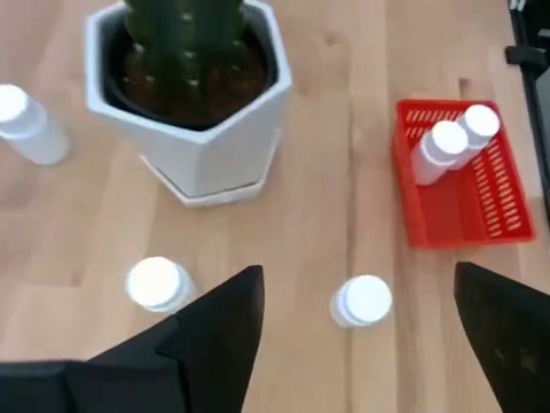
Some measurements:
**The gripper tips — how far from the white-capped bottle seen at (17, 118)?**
0.322 m

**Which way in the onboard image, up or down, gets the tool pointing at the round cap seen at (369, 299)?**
down

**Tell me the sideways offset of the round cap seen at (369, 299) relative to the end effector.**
right 0.025 m

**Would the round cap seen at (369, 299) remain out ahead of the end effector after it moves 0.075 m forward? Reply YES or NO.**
YES

